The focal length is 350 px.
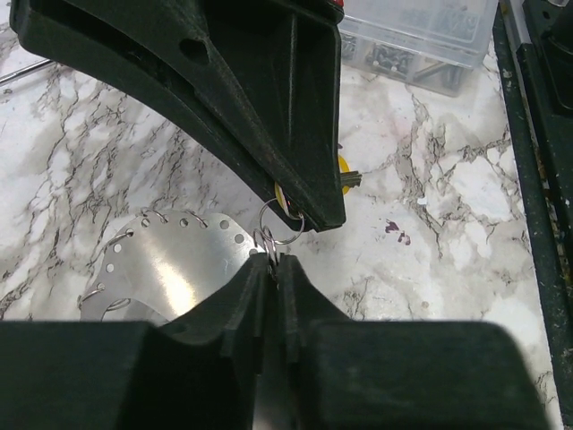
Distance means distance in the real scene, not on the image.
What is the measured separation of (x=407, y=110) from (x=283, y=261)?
8.75 inches

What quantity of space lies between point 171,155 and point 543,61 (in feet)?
1.168

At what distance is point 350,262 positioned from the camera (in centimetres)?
22.0

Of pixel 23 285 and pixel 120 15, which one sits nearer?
pixel 120 15

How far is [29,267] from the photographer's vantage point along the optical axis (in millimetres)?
209

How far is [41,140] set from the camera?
26.4 centimetres

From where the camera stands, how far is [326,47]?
14.1 centimetres

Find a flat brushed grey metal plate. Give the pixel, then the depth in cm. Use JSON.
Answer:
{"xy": [171, 273], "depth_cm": 15.5}

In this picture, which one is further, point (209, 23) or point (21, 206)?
point (21, 206)

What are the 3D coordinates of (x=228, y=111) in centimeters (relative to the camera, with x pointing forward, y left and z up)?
(11.6, 2.0, 3.6)

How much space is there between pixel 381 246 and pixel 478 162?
4.52 inches

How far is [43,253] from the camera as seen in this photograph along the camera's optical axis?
0.215m

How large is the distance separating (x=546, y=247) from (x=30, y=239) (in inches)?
13.51

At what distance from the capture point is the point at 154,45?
104 millimetres

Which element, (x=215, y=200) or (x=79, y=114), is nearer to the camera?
(x=215, y=200)

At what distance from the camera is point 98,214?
9.09 inches

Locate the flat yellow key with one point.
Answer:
(345, 167)

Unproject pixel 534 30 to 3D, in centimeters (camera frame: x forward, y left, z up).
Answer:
(36.0, -25.4, 19.6)

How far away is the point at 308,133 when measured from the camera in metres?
0.139
